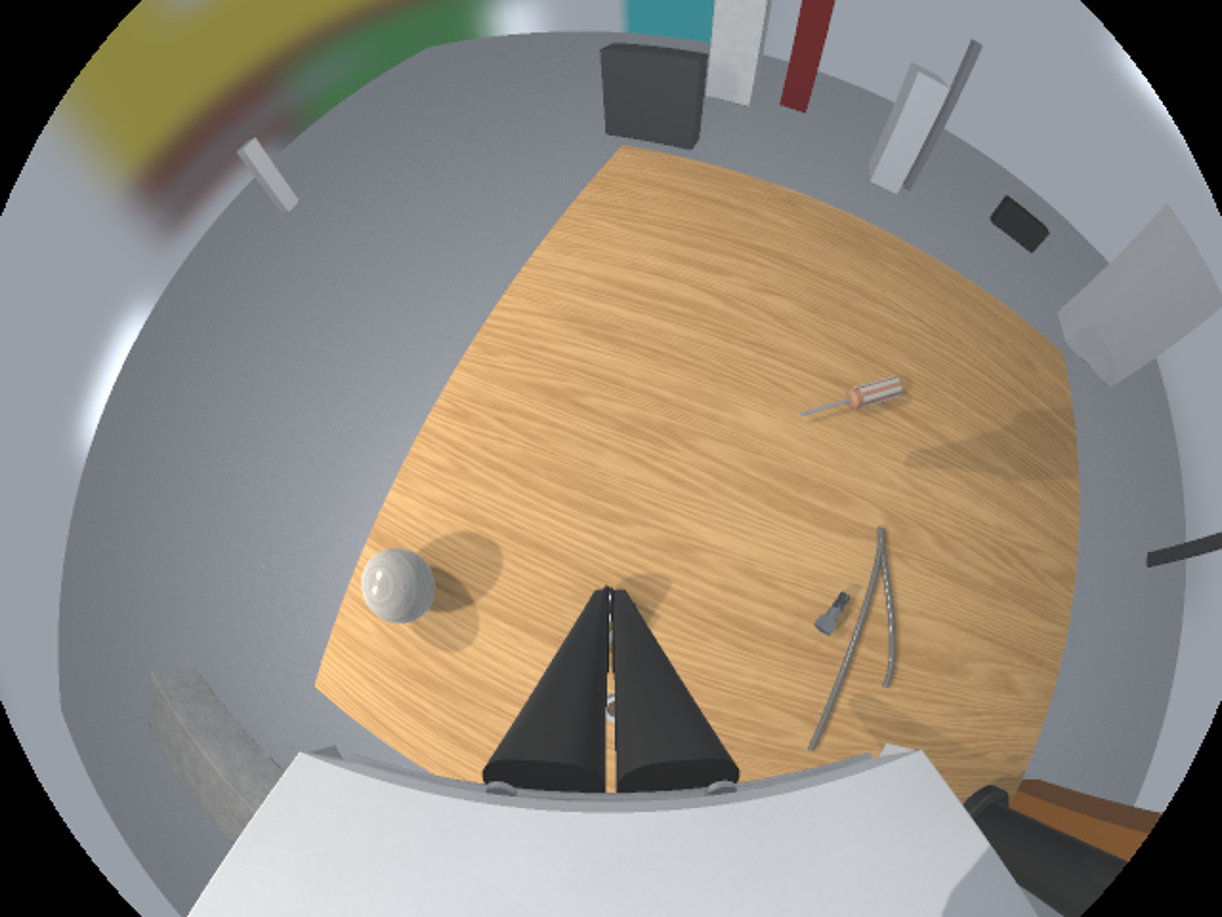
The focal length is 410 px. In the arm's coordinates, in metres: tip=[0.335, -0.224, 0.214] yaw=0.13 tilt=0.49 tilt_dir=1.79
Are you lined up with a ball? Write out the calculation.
Ball: at (398, 585)
Spot straight below the gripper: (620, 590)
Error right in the image: about -0.150 m
Error up in the image: about -0.004 m
Image right, in the arm's axes = (cos(yaw), sin(yaw)) = (cos(0.13), sin(0.13)) = (0.992, 0.130)
Image up, in the arm's axes = (-sin(yaw), cos(yaw)) = (-0.130, 0.992)
Move = error right * image right + error up * image up = -0.150 * (0.992, 0.130) + (-0.004) * (-0.130, 0.992) = (-0.148, -0.023) m
New position = tip + move = (0.335, -0.224) + (-0.148, -0.023) = (0.187, -0.247) m
Distance to move = sqrt((-0.148)^2 + (-0.023)^2) = 0.150 m
Lined up (within 0.02 m)? 0.150 >= 0.02, so no
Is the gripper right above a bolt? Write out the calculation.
Bolt: at (833, 614)
Spot straight below the gripper: (620, 590)
Error right in the image: about 0.163 m
Error up in the image: about -0.028 m
Image right, in the arm's axes = (cos(yaw), sin(yaw)) = (cos(0.13), sin(0.13)) = (0.992, 0.130)
Image up, in the arm's axes = (-sin(yaw), cos(yaw)) = (-0.130, 0.992)
Move = error right * image right + error up * image up = 0.163 * (0.992, 0.130) + (-0.028) * (-0.130, 0.992) = (0.165, -0.007) m
New position = tip + move = (0.335, -0.224) + (0.165, -0.007) = (0.500, -0.231) m
Distance to move = sqrt(0.165^2 + (-0.007)^2) = 0.165 m
Lined up (within 0.02 m)? 0.165 >= 0.02, so no
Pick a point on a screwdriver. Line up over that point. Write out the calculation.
Screwdriver: at (867, 394)
Spot straight below the gripper: (620, 590)
Error right in the image: about 0.221 m
Error up in the image: about 0.152 m
Image right, in the arm's axes = (cos(yaw), sin(yaw)) = (cos(0.13), sin(0.13)) = (0.992, 0.130)
Image up, in the arm's axes = (-sin(yaw), cos(yaw)) = (-0.130, 0.992)
Move = error right * image right + error up * image up = 0.221 * (0.992, 0.130) + 0.152 * (-0.130, 0.992) = (0.199, 0.180) m
New position = tip + move = (0.335, -0.224) + (0.199, 0.180) = (0.534, -0.044) m
Distance to move = sqrt(0.199^2 + 0.180^2) = 0.268 m
Already lined up (within 0.02 m)? 0.268 >= 0.02, so no
